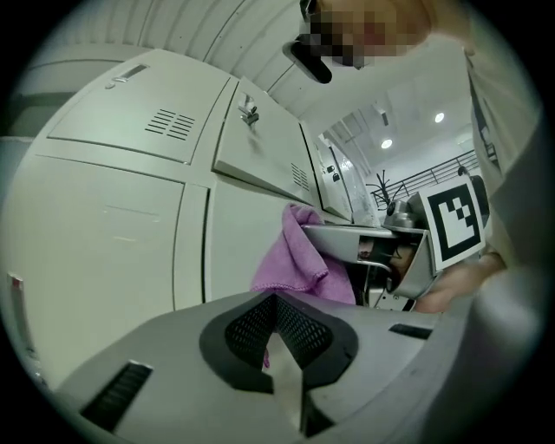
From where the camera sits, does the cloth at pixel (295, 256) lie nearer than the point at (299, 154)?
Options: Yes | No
Yes
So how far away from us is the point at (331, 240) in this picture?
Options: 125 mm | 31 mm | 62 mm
125 mm
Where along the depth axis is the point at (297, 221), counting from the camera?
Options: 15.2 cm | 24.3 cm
15.2 cm
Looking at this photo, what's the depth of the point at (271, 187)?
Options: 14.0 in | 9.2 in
9.2 in
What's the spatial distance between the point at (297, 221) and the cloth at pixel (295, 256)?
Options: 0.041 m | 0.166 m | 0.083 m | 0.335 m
0.041 m
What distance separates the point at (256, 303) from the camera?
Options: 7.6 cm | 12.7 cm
7.6 cm
